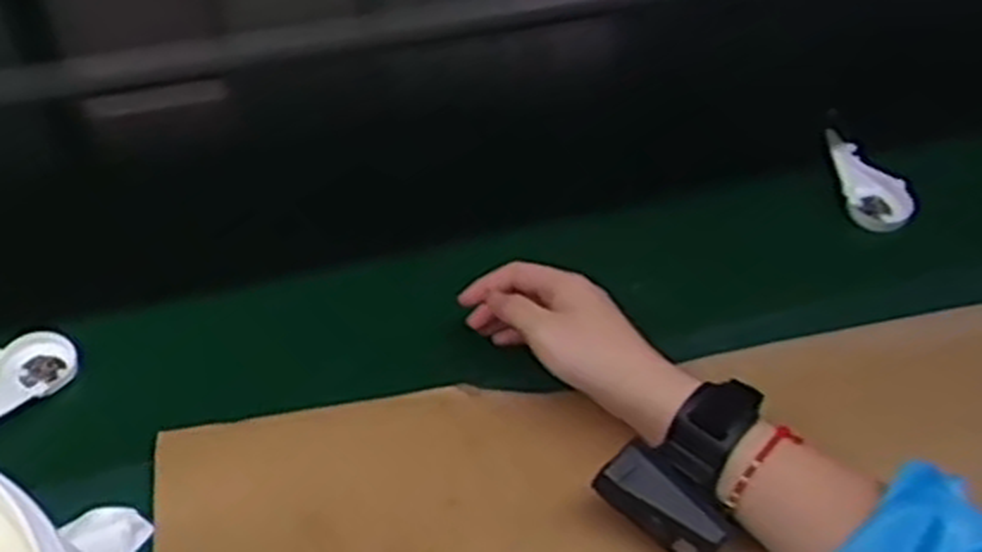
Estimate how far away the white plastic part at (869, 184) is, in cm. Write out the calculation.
Edge pixels: (826, 142), (916, 208)
Physical size ≈ 8.4 cm
Size in pixels = √((916 − 826)² + (208 − 142)²) = 112 px
Focal length ≈ 1010 px
Distance from the camera = focal length × physical size / size in pixels = 1010 × 8.4 / 112 = 75.8 cm
